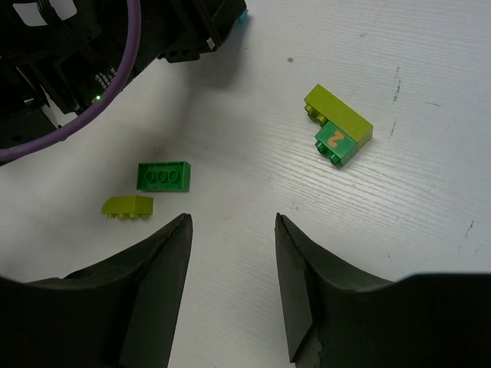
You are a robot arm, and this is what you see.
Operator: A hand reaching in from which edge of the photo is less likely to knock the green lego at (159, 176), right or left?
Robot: right
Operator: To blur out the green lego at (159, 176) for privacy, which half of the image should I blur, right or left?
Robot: left
